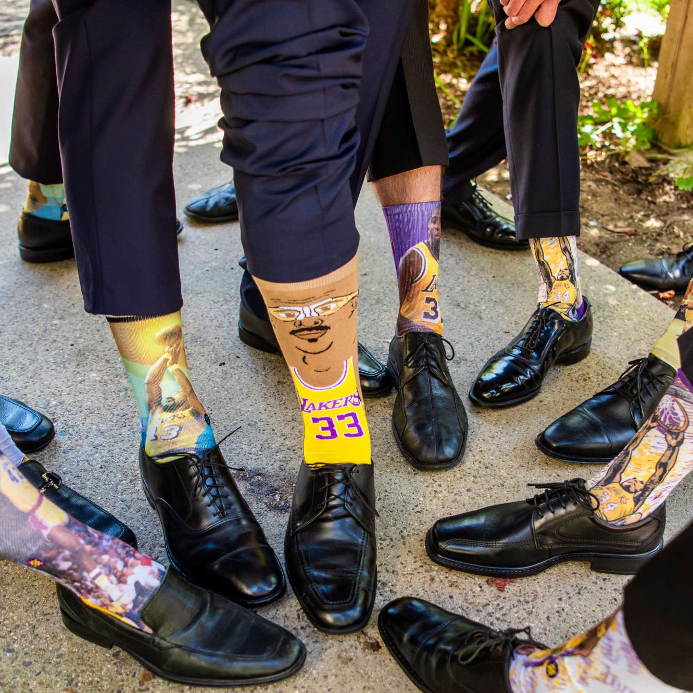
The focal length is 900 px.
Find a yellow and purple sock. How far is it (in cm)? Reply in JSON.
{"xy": [417, 264], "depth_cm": 125.4}
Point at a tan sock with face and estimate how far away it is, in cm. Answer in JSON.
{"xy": [322, 361], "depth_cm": 98.2}
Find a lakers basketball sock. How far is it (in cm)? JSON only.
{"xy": [26, 526], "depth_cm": 78.1}
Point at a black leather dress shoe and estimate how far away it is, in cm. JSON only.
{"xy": [487, 692], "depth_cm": 85.2}
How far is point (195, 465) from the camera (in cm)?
103.4
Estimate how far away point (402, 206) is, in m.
1.25
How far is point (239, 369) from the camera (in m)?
1.33
